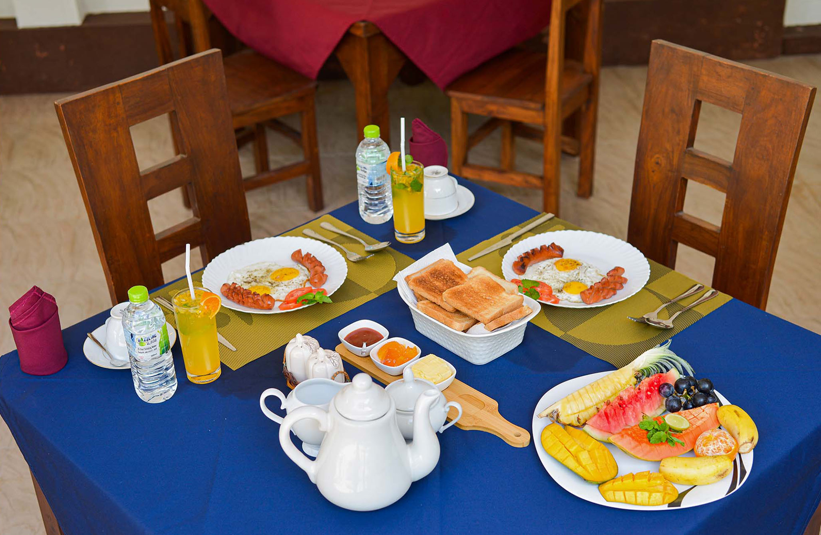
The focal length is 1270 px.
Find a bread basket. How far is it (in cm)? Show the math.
Position in the image: (455, 337)
Endpoints: (396, 276), (509, 350)
Size in the image = sqrt((509 - 396)^2 + (350 - 276)^2) = 135 px
True size: about 21.3 cm
Distance from the camera = focal length * true size / size in the image = 1270 * 21.3 / 135 = 200.4 cm
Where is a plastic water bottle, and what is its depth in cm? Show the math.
Position in the image: (148, 348)
Endpoints: (136, 286), (159, 402)
Size in the image = sqrt((159 - 136)^2 + (402 - 286)^2) = 118 px
True size: about 17.5 cm
Distance from the camera = focal length * true size / size in the image = 1270 * 17.5 / 118 = 188.3 cm
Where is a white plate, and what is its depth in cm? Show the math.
Position in the image: (628, 462)
Endpoints: (533, 431), (733, 492)
Size in the image = sqrt((733 - 533)^2 + (492 - 431)^2) = 209 px
True size: about 29.0 cm
Distance from the camera = focal length * true size / size in the image = 1270 * 29.0 / 209 = 176.2 cm
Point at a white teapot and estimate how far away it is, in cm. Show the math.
Position in the image: (364, 446)
Endpoints: (282, 449), (438, 444)
Size in the image = sqrt((438 - 282)^2 + (449 - 444)^2) = 156 px
True size: about 20.6 cm
Distance from the camera = focal length * true size / size in the image = 1270 * 20.6 / 156 = 167.7 cm
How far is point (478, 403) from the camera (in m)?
1.898
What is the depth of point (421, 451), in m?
1.721
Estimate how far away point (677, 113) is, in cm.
242.9
